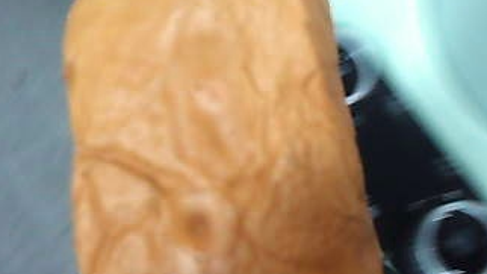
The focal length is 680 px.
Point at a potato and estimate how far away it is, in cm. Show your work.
Pixel: (220, 179)
Edges: (75, 224), (360, 163)
Span in the image = sqrt((360 - 75)^2 + (224 - 163)^2) = 291 px
True span ≈ 4.6 cm
Distance = focal length * true span / span in the image = 680 * 4.6 / 291 = 10.7 cm
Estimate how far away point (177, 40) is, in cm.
10.5
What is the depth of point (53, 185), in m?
0.333
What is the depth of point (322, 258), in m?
0.102
